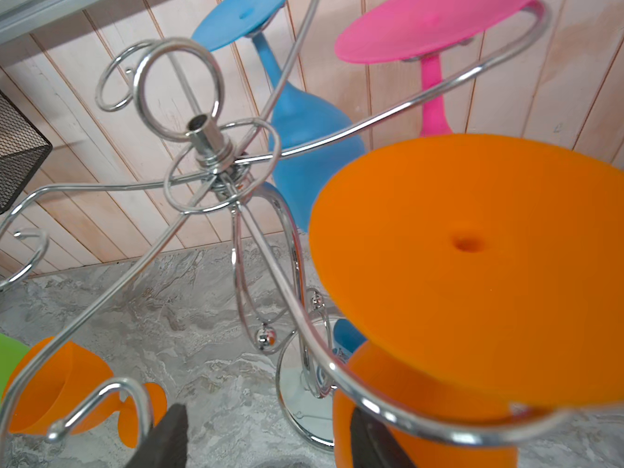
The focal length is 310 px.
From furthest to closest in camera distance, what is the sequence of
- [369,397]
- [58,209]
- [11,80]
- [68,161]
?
1. [58,209]
2. [68,161]
3. [11,80]
4. [369,397]

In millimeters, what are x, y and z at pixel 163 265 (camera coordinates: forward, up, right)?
(543, -55, -277)

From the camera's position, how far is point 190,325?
461mm

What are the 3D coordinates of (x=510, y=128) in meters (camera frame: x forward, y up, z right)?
(0.447, 0.126, 0.248)

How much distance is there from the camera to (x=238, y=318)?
0.454m

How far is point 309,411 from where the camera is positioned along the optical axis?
350mm

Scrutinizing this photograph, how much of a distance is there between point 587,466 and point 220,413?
36.6 cm

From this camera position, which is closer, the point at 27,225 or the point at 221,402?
the point at 221,402

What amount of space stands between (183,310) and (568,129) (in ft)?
1.912

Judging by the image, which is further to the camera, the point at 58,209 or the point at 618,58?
the point at 58,209

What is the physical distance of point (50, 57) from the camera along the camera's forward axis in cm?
33.3

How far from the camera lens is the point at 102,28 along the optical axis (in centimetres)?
31.9

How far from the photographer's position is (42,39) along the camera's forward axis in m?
0.320

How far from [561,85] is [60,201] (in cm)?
73.2

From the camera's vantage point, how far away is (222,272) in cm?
51.0

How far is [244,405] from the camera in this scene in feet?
1.254

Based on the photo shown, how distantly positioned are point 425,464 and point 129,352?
50.7cm

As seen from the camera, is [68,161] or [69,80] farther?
[68,161]

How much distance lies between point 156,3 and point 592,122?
20.90 inches

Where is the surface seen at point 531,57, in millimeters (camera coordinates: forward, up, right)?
(386, 180, 235)

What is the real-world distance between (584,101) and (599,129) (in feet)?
0.176

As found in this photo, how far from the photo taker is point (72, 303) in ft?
1.756

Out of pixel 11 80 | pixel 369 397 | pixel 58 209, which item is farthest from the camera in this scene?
pixel 58 209
